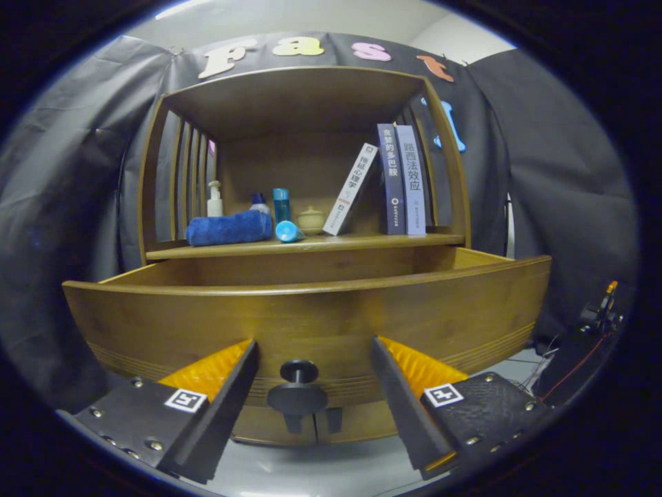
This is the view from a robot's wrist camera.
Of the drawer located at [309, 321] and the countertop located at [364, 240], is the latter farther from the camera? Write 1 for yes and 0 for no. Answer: 1
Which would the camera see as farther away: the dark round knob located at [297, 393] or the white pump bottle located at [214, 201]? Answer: the white pump bottle
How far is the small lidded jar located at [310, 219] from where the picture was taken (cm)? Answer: 55.1 cm
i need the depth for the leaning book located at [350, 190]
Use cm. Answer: 47.9 cm
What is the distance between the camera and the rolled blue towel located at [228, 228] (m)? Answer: 0.391 m
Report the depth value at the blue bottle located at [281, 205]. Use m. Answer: 0.563 m
